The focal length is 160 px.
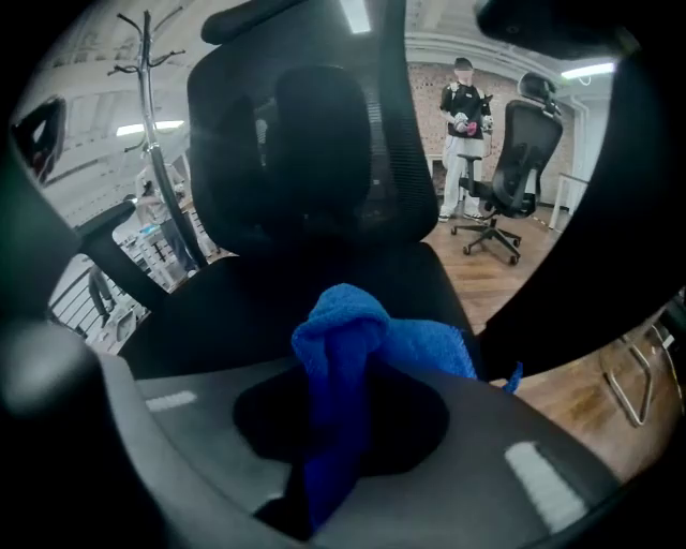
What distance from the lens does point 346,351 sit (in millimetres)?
82

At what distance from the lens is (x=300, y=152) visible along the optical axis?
0.195 m

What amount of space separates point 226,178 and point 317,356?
1.052 ft

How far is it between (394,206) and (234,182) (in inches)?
10.75

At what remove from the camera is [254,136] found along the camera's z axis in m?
0.186

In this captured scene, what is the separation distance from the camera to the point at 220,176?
8.79 inches

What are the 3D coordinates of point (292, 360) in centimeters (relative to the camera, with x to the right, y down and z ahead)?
(-2.7, 4.6, 7.6)

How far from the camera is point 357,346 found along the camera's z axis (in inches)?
3.30

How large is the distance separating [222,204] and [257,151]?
4.96 inches

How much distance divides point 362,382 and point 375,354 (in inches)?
0.70

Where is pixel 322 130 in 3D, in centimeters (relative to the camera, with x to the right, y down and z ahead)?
(-3.1, -19.3, 17.8)

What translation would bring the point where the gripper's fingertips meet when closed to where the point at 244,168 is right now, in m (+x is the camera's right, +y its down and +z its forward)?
(-0.157, -0.222, 0.108)

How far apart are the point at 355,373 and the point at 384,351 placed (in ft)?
0.071

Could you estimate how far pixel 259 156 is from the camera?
0.202 metres

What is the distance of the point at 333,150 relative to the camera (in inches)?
7.56

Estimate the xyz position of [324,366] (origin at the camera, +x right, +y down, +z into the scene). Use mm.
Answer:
(-11, 49, 78)

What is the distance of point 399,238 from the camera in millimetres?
256

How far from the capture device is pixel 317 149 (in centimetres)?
19.2
